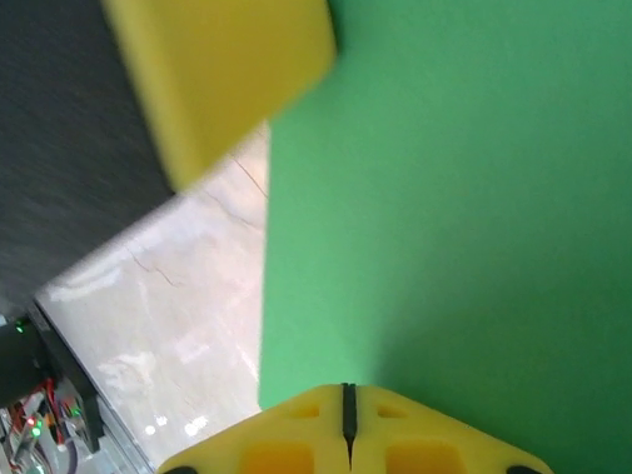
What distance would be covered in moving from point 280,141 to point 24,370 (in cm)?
37.0

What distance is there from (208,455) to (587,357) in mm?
56

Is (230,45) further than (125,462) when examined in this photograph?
No

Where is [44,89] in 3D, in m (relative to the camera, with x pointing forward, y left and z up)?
(0.065, 0.035, 0.019)

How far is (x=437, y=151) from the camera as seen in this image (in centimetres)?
7.9

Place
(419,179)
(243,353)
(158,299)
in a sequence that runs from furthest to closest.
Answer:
(158,299) → (243,353) → (419,179)

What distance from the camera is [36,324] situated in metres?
0.397

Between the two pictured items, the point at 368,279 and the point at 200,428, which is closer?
the point at 368,279

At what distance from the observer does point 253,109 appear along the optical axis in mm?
78

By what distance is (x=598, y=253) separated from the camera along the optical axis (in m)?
0.064

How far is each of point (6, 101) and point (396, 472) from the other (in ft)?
0.242

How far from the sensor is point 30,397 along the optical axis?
403 mm

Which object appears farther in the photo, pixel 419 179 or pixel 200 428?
pixel 200 428

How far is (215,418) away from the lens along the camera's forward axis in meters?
0.192

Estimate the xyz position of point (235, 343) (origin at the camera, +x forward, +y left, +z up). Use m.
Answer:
(0.158, 0.025, -0.034)

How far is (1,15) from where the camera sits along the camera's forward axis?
0.198 feet

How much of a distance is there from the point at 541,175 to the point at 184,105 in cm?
5.1

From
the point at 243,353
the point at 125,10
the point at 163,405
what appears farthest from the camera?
the point at 163,405

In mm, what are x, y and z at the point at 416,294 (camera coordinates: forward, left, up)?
(92, -19, -11)

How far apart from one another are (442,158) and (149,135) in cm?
4.4

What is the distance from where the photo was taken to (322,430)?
0.073 metres

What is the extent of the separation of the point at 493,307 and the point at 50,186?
70mm

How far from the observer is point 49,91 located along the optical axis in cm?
6.5
